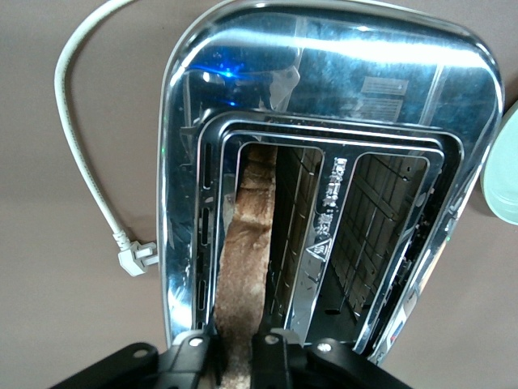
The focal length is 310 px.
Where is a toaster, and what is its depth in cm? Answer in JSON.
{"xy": [376, 99], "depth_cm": 12.3}
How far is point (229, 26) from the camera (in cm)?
10.7
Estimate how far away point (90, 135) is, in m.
0.294
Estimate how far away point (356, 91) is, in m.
0.121
